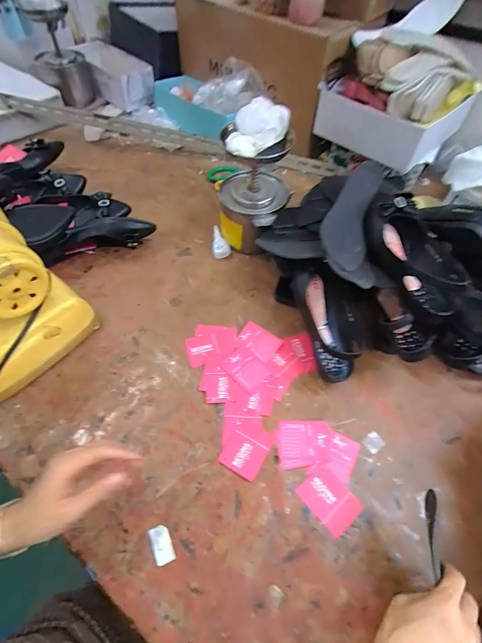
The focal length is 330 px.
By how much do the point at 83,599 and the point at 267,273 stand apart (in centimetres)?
58.2

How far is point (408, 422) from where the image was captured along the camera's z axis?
0.51 m

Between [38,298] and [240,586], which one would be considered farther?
[38,298]

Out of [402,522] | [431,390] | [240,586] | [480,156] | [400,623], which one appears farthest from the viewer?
[480,156]

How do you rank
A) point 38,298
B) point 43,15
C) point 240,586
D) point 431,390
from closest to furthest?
point 240,586, point 38,298, point 431,390, point 43,15

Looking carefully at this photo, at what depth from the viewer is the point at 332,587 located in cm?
39.4

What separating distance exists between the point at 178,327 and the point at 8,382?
27.0 centimetres

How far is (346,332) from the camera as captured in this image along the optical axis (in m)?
0.56

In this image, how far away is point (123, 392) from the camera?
1.756 feet

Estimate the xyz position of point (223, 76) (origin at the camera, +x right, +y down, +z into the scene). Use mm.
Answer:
(-47, -663, 905)

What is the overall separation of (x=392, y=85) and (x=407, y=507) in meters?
0.76

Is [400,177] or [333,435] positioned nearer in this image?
[333,435]

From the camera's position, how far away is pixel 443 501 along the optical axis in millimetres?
450

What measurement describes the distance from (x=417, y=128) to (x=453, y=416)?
0.57 meters

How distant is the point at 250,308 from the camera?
624 millimetres

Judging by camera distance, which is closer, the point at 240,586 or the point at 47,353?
the point at 240,586

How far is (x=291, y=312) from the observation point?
0.62 meters

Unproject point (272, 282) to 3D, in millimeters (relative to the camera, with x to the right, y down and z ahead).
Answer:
(61, -77, 655)

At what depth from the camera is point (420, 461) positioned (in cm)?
48.2

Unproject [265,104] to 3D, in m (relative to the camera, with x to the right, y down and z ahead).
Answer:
(0.041, -0.362, 0.556)

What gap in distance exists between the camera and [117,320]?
61.0cm

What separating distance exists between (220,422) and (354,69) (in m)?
0.82

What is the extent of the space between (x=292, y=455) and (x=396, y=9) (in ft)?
3.29
